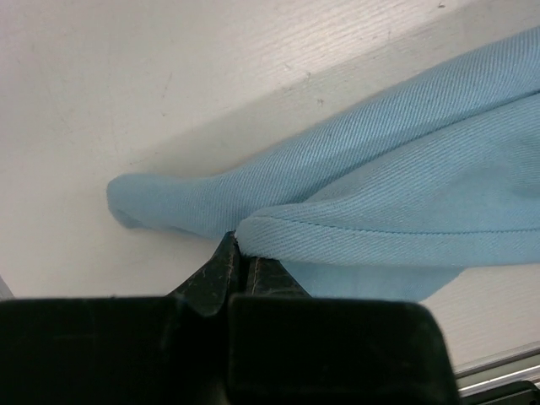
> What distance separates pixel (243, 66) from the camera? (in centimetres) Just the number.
20
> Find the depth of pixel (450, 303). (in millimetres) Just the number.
250
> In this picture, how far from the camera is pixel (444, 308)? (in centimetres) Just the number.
25
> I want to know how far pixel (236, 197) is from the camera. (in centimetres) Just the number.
16
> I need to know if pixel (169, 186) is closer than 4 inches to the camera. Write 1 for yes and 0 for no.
0
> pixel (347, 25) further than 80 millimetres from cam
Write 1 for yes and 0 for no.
1
